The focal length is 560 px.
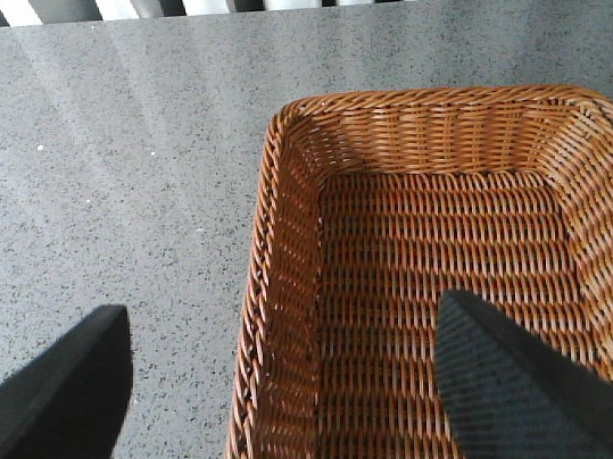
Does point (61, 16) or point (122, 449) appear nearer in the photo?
point (122, 449)

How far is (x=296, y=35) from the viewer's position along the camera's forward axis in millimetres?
565

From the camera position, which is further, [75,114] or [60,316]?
[75,114]

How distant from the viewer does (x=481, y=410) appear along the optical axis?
0.098 meters

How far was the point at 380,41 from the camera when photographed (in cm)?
54.8

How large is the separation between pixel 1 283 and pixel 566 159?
42.9 centimetres

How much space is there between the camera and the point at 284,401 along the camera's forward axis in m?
0.323

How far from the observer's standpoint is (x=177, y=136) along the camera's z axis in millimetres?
497

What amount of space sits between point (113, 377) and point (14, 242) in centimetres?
40.1

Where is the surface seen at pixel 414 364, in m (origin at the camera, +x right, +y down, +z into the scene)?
(0.067, 0.083, 0.355)

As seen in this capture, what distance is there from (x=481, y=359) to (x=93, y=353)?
6.4 centimetres

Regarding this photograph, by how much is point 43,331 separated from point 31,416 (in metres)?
0.365

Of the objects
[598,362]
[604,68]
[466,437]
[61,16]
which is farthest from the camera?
[61,16]

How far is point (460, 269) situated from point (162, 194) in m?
0.243

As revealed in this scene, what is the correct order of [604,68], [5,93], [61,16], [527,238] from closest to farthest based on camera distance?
[527,238]
[604,68]
[5,93]
[61,16]

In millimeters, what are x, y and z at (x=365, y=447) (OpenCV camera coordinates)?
(34, 124, 332)

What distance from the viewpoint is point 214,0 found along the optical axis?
587 millimetres

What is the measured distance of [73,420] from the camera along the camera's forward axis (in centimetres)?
8.5

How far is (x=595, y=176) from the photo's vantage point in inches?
14.96

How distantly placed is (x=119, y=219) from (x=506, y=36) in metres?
0.397

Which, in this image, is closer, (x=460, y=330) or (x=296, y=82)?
(x=460, y=330)

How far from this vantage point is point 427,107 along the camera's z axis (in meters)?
0.407

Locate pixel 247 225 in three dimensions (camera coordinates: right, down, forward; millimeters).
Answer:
(-46, -3, 436)
